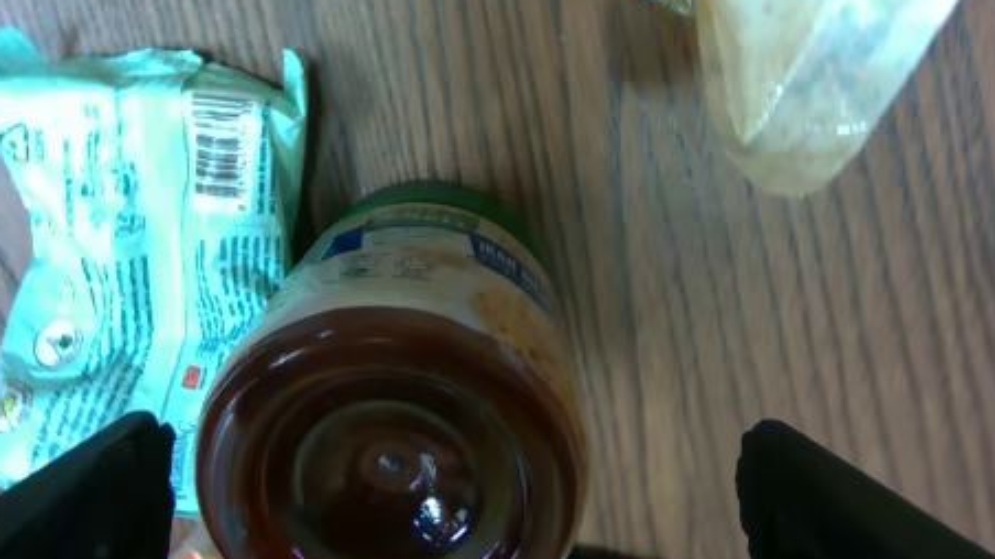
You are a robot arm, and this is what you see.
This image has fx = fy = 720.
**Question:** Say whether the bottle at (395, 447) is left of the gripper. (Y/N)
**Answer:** Y

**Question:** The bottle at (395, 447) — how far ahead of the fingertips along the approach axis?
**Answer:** 0.016 meters more.

